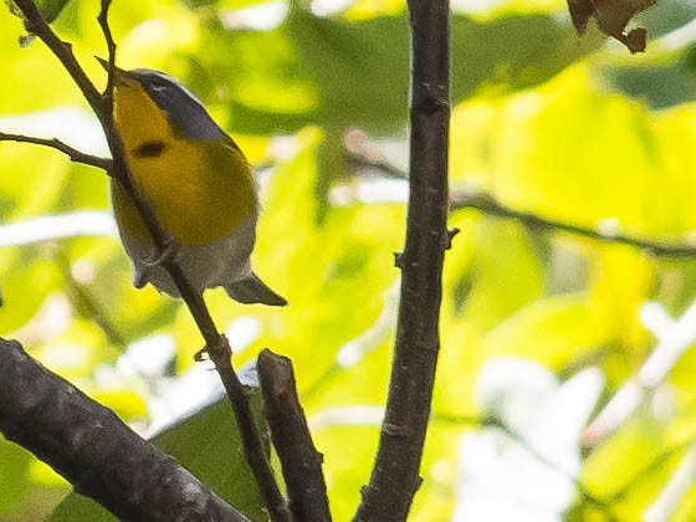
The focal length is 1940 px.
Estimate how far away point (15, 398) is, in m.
0.42
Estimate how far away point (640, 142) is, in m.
0.81
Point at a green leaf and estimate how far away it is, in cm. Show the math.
Position in the image: (382, 65)
Opposite edges: (206, 65), (598, 42)
Size in the image = √((598 − 206)² + (65 − 42)²) = 393 px
Actual size ≈ 14.0 cm
Depth = focal length × actual size ÷ size in the image = 1940 × 14.0 ÷ 393 = 69.1 cm
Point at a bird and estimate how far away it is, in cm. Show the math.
Position in the image: (185, 189)
Opposite edges: (136, 70), (238, 301)
Size in the image = √((238 − 136)² + (301 − 70)²) = 253 px
Actual size ≈ 8.0 cm
Depth = focal length × actual size ÷ size in the image = 1940 × 8.0 ÷ 253 = 61.3 cm
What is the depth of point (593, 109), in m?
0.82
